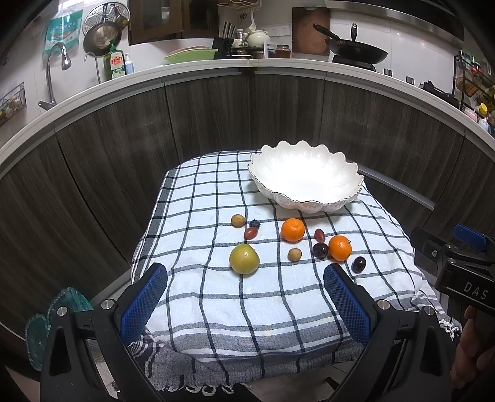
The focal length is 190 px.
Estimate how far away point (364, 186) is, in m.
0.464
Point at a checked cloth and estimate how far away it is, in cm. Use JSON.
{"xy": [217, 296], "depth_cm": 26.5}
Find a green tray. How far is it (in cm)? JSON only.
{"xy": [190, 55], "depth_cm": 74.3}
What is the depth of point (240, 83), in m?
0.746
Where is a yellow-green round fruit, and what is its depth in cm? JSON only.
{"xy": [244, 259], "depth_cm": 27.5}
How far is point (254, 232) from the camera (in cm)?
35.5
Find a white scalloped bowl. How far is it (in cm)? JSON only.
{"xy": [304, 182], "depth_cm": 47.7}
